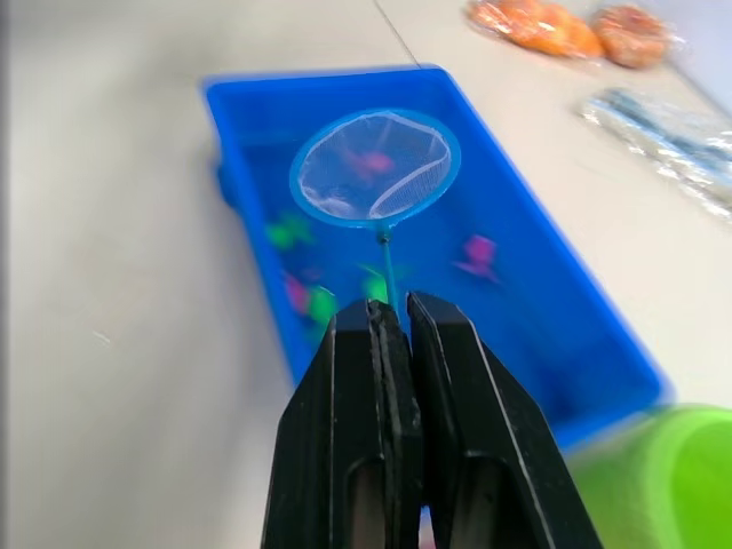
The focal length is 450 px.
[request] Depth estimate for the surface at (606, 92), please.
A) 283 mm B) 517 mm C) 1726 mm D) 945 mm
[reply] B
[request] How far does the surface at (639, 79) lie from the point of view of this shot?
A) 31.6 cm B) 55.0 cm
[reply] B
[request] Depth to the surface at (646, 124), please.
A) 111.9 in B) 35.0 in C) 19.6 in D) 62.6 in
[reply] C
